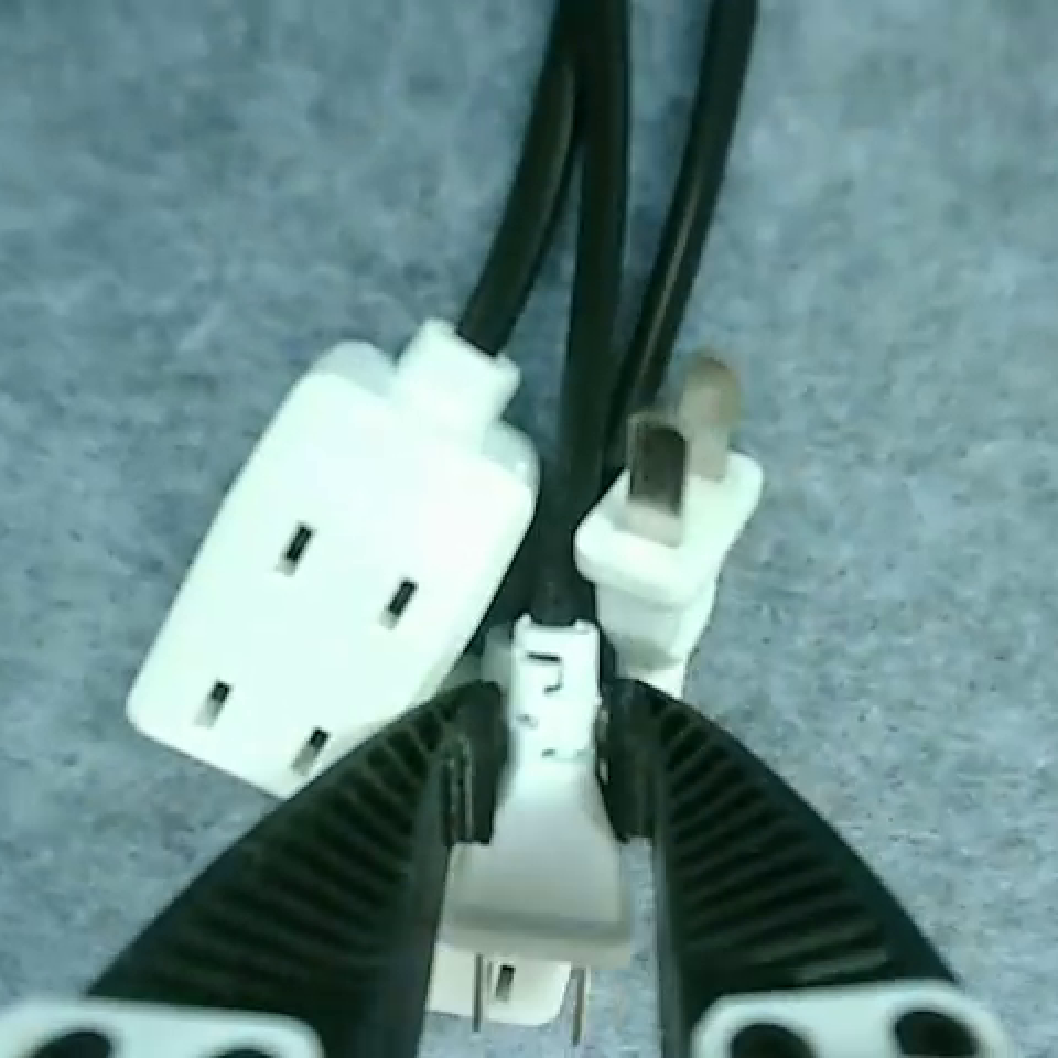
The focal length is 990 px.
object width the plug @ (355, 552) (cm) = 3.0
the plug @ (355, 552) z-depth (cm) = 10.8
